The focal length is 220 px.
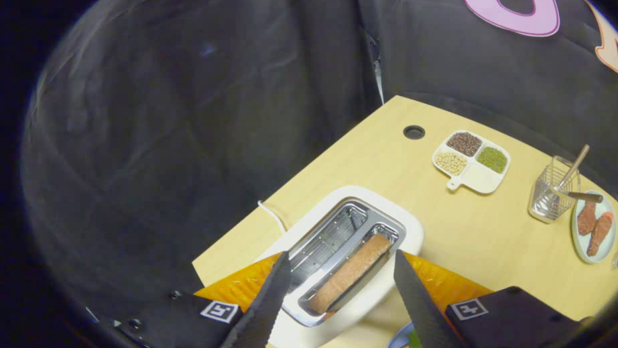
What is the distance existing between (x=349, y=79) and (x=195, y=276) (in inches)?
36.98

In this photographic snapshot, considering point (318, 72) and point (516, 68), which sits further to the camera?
point (318, 72)

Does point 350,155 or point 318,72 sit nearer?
point 350,155

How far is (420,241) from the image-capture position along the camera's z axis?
174 millimetres

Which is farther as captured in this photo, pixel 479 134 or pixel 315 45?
pixel 315 45

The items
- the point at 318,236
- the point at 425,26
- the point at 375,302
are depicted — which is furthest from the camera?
the point at 425,26

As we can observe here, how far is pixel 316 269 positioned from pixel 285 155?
49.0cm

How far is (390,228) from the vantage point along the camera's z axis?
7.59 inches

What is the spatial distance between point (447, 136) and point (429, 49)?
31.5 centimetres

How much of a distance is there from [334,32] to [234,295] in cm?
70.0

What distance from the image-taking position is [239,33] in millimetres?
397

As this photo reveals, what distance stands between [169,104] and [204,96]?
8.8cm

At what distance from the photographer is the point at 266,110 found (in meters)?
0.55

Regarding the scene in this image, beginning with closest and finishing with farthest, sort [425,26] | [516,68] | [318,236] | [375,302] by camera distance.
[375,302], [318,236], [516,68], [425,26]

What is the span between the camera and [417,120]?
0.53 metres

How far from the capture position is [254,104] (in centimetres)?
52.3

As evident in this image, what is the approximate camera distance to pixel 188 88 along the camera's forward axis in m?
0.41

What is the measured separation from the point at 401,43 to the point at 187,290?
1.24 m

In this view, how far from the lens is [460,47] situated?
1.287 feet

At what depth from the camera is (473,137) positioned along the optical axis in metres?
0.40

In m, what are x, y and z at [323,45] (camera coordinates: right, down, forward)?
(0.023, -0.418, 0.529)

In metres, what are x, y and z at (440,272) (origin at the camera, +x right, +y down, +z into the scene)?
(0.070, 0.064, 0.095)

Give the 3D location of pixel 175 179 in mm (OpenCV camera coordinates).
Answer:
(-343, 16, 486)
